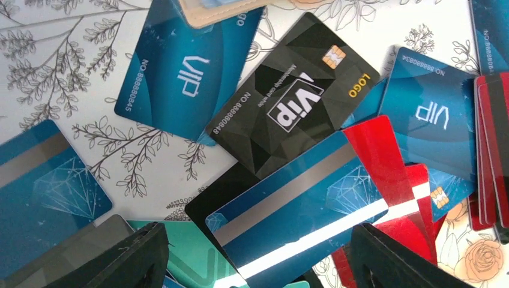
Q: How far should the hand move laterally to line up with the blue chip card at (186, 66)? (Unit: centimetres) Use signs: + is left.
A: 3.8
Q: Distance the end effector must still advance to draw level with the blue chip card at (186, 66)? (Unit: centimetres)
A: 6.5
